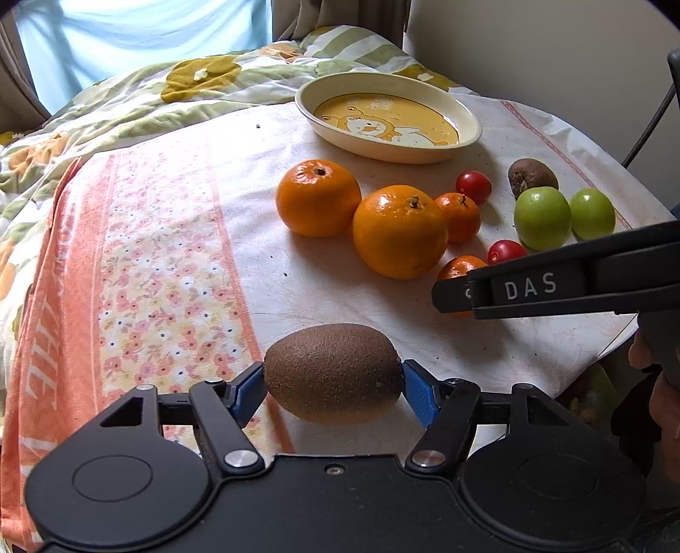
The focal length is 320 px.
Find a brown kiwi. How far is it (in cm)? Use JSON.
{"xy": [327, 373], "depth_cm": 12.3}
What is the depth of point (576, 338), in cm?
18.5
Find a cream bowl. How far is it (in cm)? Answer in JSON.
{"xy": [322, 89], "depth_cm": 31.7}
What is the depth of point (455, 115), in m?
0.311
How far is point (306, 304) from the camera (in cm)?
19.3
